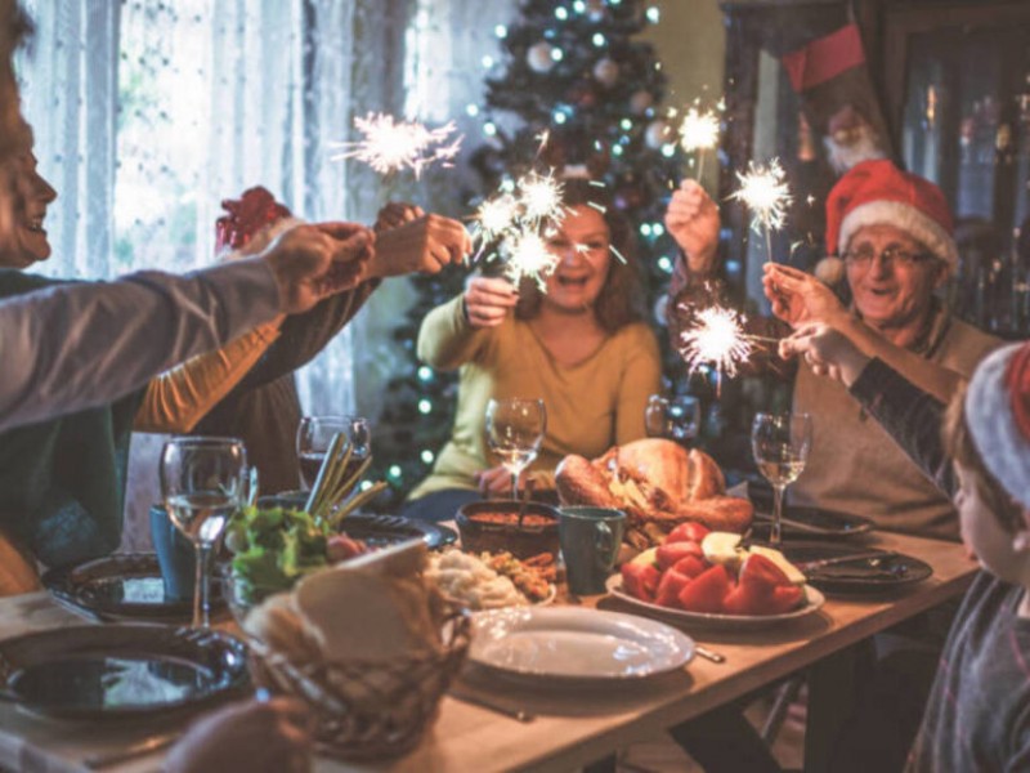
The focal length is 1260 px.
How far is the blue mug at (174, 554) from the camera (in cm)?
162.4
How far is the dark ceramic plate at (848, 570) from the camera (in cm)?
194.9
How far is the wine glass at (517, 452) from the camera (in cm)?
203.5
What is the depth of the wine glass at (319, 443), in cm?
190.9
